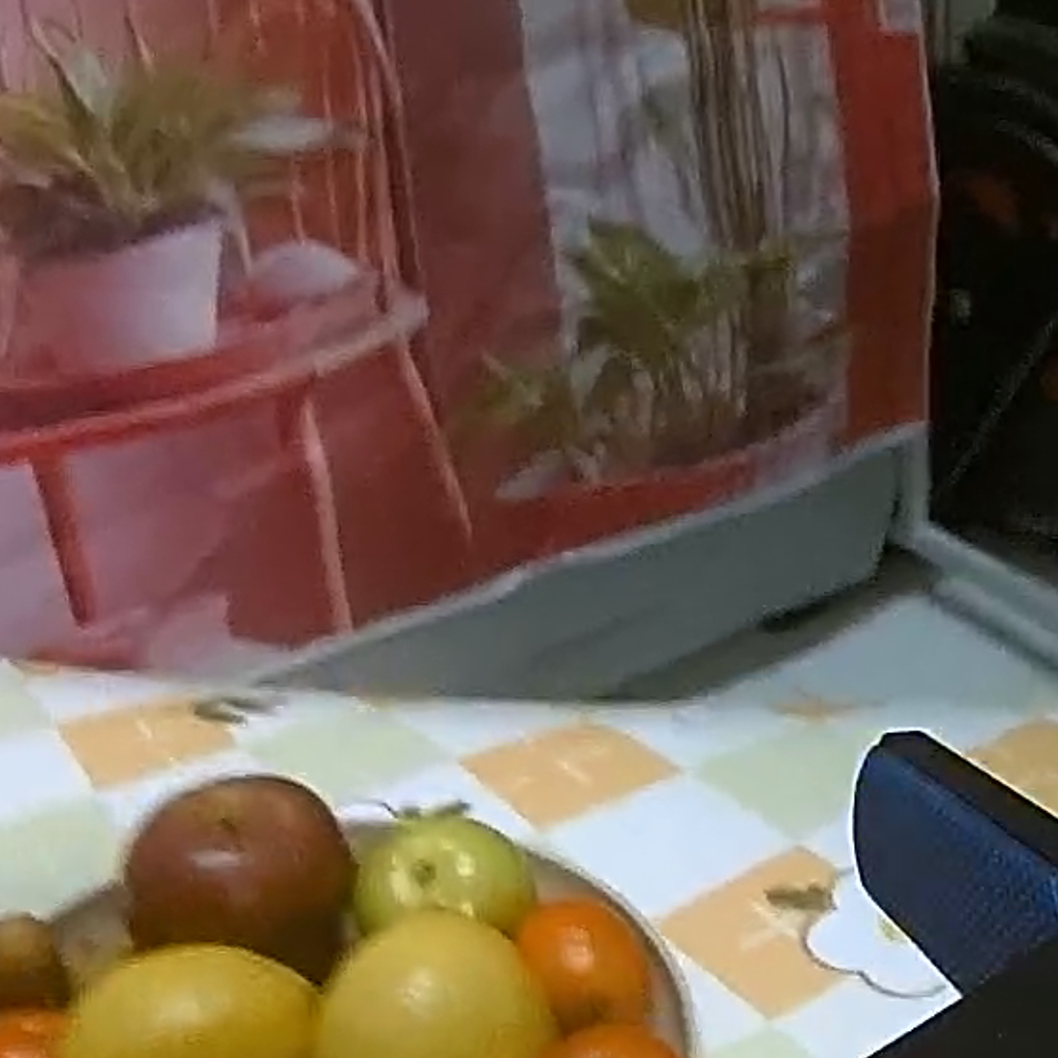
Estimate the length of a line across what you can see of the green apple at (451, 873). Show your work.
Real size ≈ 4.5 cm
Edges: (358, 873), (529, 873)
Size in the image = 529 − 358 = 171 px
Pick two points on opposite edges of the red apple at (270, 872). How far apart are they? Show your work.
Real size ≈ 5.9 cm
Edges: (131, 846), (350, 888)
Size in the image = √((350 − 131)² + (888 − 846)²) = 223 px
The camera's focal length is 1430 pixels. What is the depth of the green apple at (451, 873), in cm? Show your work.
Distance from the camera = focal length × real size ÷ size in the image = 1430 × 4.5 ÷ 171 = 37.6 cm
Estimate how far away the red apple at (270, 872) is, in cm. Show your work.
Distance from the camera = focal length × real size ÷ size in the image = 1430 × 5.9 ÷ 223 = 37.8 cm
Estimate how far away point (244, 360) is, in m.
1.017
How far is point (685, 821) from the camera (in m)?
0.425
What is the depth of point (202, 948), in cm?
32.0
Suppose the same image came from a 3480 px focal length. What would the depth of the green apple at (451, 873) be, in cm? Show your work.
Distance from the camera = focal length × real size ÷ size in the image = 3480 × 4.5 ÷ 171 = 91.6 cm
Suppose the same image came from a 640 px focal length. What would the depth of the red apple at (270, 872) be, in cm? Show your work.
Distance from the camera = focal length × real size ÷ size in the image = 640 × 5.9 ÷ 223 = 16.9 cm
